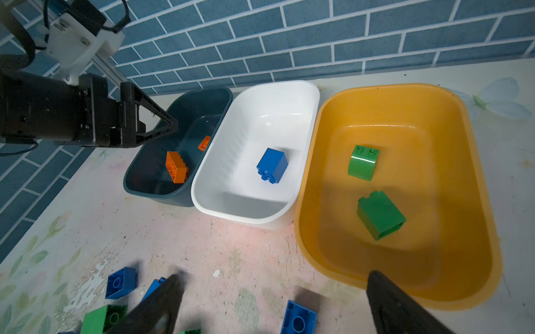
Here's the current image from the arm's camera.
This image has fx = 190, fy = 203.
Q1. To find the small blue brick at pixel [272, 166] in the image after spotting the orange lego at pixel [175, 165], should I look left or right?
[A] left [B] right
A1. B

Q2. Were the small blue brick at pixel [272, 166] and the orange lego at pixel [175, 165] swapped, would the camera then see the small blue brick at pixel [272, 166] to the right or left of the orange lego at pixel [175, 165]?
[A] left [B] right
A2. A

